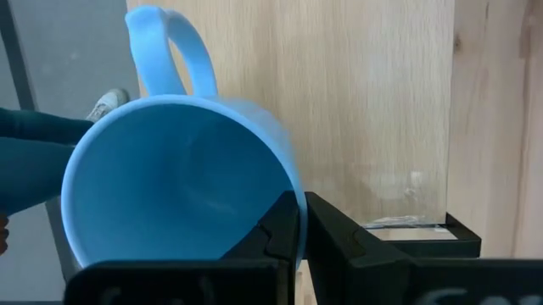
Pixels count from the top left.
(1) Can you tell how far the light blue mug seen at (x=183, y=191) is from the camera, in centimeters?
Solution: Approximately 14.9 cm
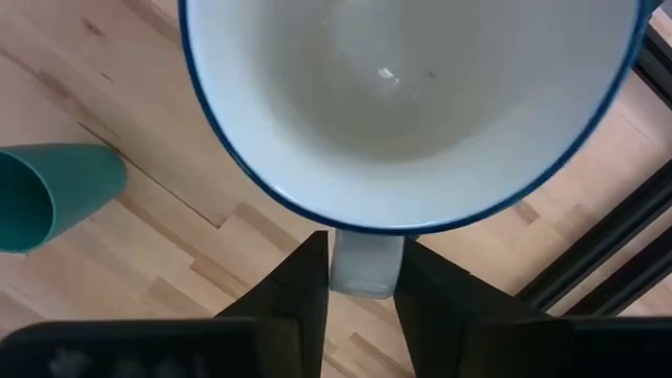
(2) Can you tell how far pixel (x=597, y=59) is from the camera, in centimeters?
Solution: Approximately 8.2 cm
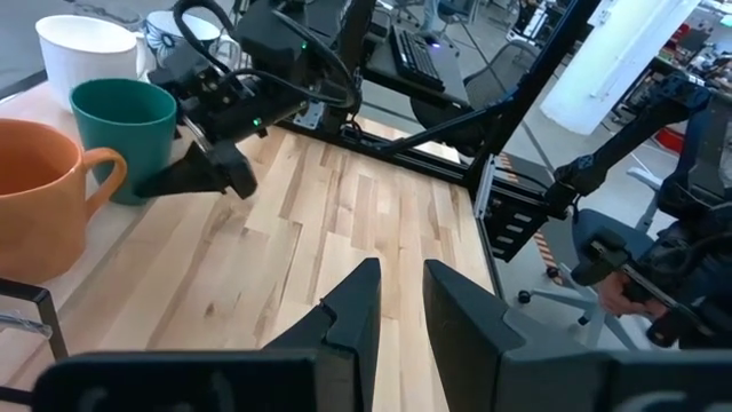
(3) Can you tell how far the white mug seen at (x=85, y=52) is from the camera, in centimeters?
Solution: Approximately 37.5 cm
